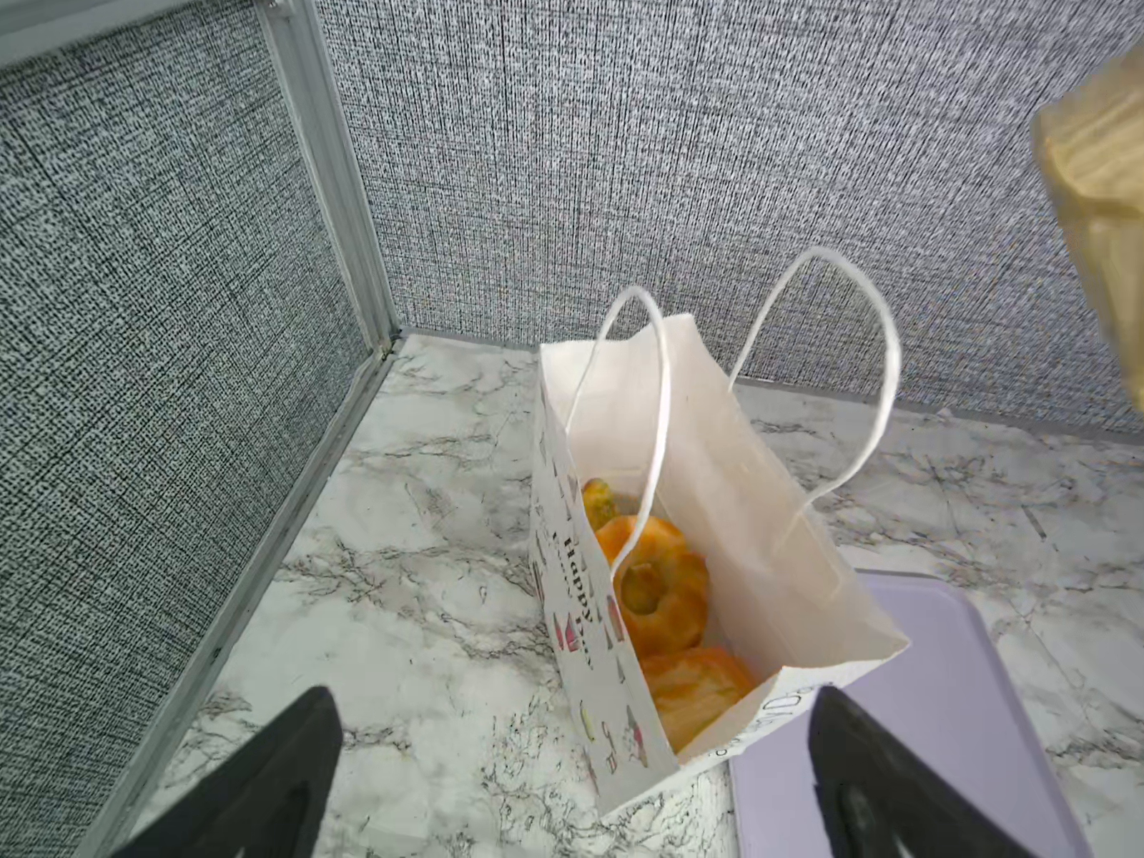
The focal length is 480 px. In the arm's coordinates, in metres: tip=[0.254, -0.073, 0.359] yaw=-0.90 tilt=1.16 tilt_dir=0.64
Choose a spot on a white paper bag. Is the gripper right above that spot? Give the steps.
White paper bag: at (799, 618)
Where the gripper would land: (536, 830)
Gap right in the image ≈ 0.132 m
Gap up in the image ≈ 0.071 m
Image right, in the arm's axes = (cos(yaw), sin(yaw)) = (cos(-0.90), sin(-0.90)) = (0.622, -0.783)
Image up, in the arm's axes = (-sin(yaw), cos(yaw)) = (0.783, 0.622)
Move = gap right * image right + gap up * image up = 0.132 * (0.622, -0.783) + 0.071 * (0.783, 0.622) = (0.138, -0.059) m
Goal = tip + move = (0.254, -0.073) + (0.138, -0.059) = (0.392, -0.132) m
Length of the move = sqrt(0.138^2 + (-0.059)^2) = 0.150 m
Lined up (within 0.02 m)? 0.150 >= 0.02, so no
